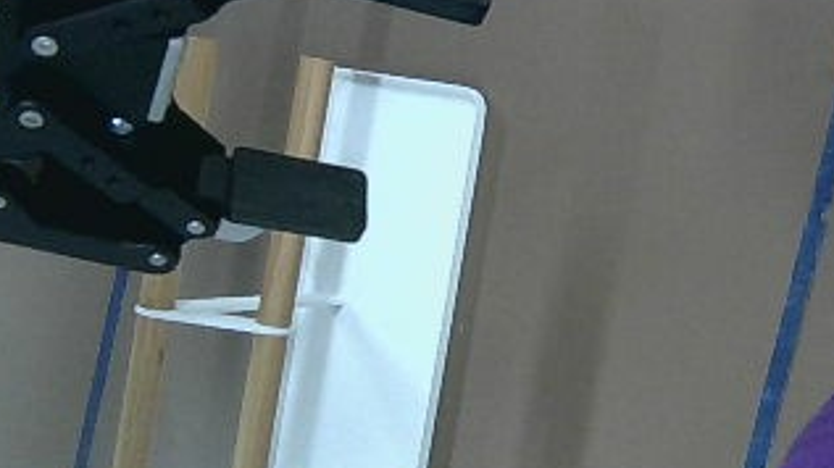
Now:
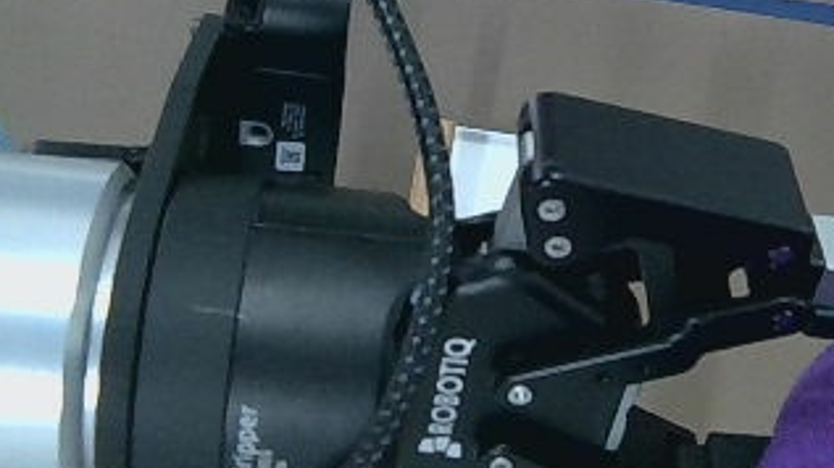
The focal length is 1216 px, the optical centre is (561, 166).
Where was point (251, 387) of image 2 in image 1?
moved
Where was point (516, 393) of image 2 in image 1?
moved
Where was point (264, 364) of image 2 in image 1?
moved
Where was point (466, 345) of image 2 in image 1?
moved
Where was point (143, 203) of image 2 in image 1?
moved
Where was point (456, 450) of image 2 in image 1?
moved
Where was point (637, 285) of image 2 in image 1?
moved
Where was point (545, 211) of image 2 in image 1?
moved
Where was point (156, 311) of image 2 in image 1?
moved
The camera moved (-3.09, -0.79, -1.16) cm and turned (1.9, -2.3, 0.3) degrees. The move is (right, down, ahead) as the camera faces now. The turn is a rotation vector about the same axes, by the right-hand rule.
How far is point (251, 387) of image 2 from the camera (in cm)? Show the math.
Match in image 1: it moved, so can't triangulate
Depth by eye ~ 23.5 cm
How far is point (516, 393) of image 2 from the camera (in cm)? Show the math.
Match in image 1: it moved, so can't triangulate
Depth by eye ~ 26.0 cm
